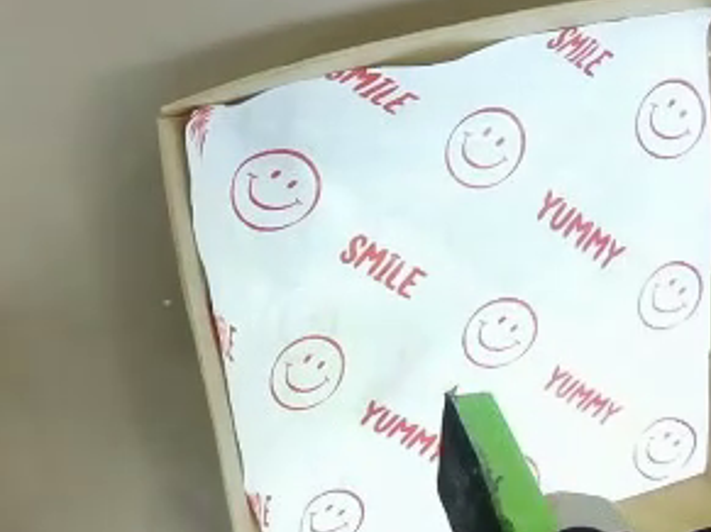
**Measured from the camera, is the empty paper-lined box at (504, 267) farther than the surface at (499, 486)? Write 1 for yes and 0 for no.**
1

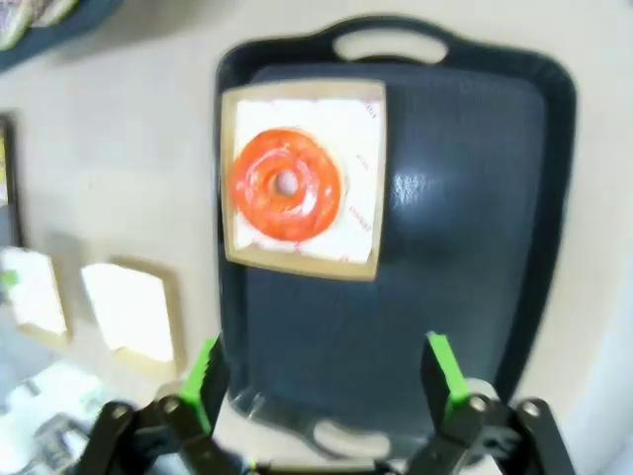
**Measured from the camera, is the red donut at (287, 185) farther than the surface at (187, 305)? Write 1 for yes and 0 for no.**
0

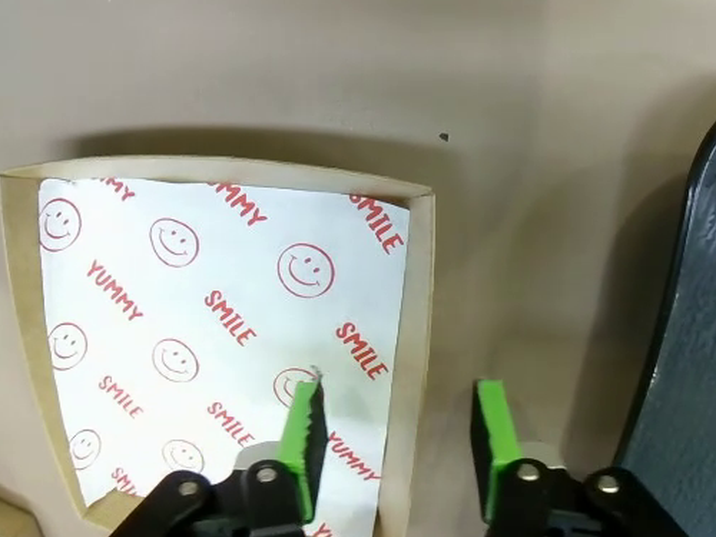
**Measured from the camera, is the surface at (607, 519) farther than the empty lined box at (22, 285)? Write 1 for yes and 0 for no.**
0

